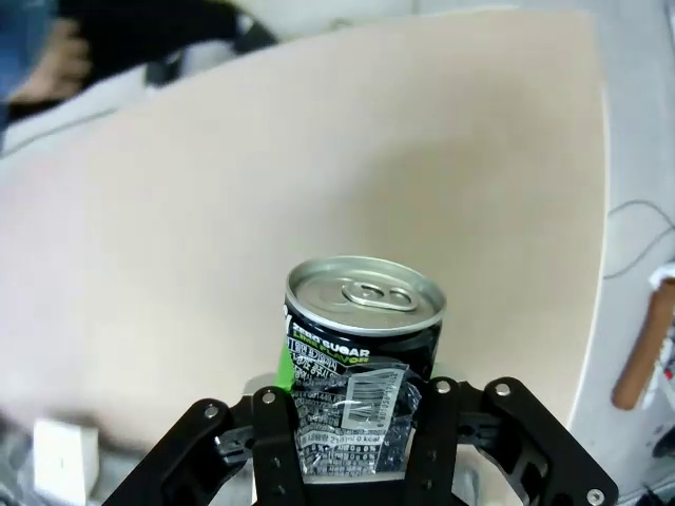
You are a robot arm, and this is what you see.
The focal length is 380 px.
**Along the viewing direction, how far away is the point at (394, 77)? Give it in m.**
0.178 m.

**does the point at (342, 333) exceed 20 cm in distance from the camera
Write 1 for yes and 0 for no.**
0

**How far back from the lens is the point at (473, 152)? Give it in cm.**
19.1 cm.

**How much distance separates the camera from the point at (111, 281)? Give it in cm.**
26.7 cm.

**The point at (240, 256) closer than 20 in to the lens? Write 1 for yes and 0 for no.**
1

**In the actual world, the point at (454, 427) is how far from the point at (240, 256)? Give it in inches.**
7.1 in.

